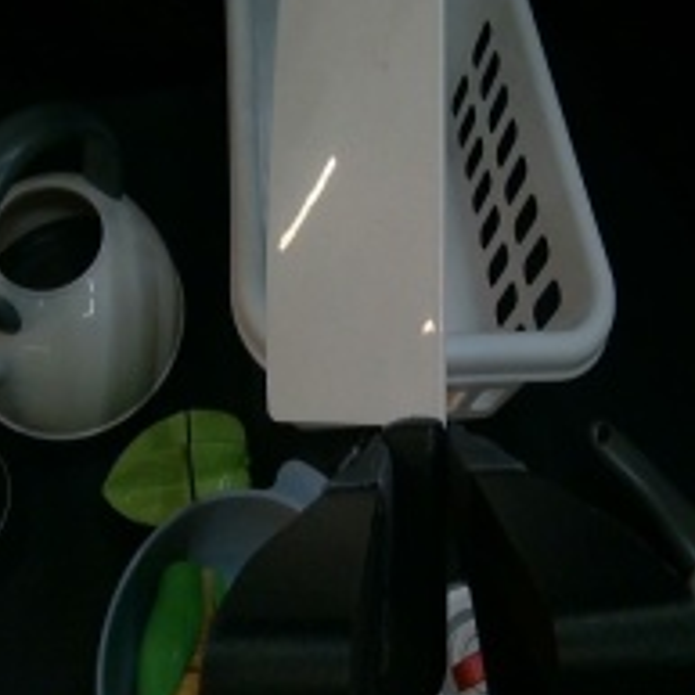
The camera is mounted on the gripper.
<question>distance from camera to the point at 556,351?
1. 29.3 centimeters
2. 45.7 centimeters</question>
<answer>1</answer>
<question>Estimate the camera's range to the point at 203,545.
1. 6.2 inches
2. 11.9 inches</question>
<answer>2</answer>
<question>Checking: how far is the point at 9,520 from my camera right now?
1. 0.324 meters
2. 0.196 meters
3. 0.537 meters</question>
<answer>1</answer>
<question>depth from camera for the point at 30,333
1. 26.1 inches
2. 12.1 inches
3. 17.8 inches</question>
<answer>2</answer>
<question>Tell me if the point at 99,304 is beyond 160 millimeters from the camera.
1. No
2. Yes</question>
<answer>2</answer>
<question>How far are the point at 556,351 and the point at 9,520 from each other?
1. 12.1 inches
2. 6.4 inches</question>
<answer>1</answer>
